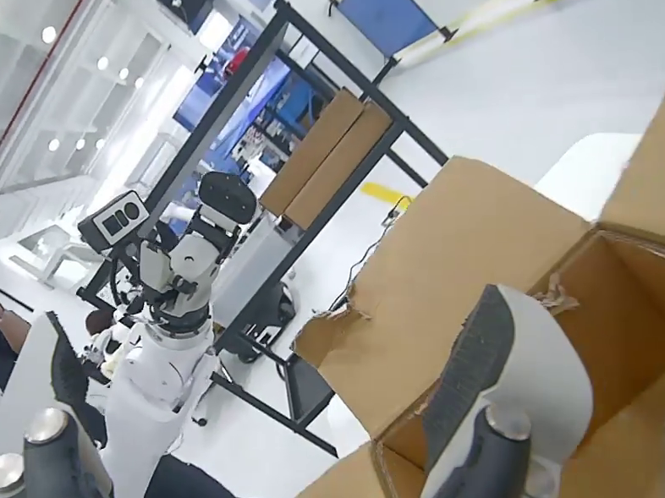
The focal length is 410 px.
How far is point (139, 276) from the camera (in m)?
0.392
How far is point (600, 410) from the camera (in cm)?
34.1
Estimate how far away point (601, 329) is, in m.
0.313
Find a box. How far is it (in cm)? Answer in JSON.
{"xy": [373, 122], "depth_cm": 85.9}
